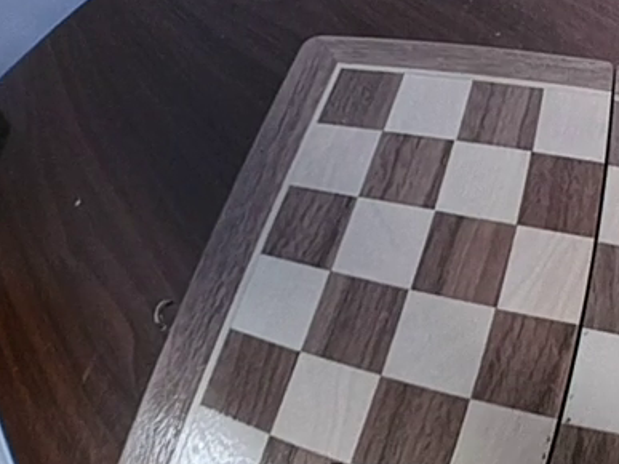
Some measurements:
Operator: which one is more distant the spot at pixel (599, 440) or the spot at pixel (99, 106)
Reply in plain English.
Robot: Comparing the spot at pixel (599, 440) with the spot at pixel (99, 106), the object at greater depth is the spot at pixel (99, 106).
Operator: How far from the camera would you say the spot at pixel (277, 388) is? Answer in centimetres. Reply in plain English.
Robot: The depth of the spot at pixel (277, 388) is 18.1 cm.
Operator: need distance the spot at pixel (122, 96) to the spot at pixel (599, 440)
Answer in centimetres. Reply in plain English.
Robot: The distance of the spot at pixel (122, 96) from the spot at pixel (599, 440) is about 31.0 cm.
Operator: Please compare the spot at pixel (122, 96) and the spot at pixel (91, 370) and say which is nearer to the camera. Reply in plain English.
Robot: Comparing the spot at pixel (122, 96) with the spot at pixel (91, 370), the nearer to the camera is the spot at pixel (91, 370).
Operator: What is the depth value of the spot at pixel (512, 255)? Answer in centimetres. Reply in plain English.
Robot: From the look of it, the spot at pixel (512, 255) is 17.2 cm from the camera.
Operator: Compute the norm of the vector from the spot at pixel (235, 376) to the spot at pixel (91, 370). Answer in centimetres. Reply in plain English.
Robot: Going straight from the spot at pixel (235, 376) to the spot at pixel (91, 370) covers 9.4 cm.
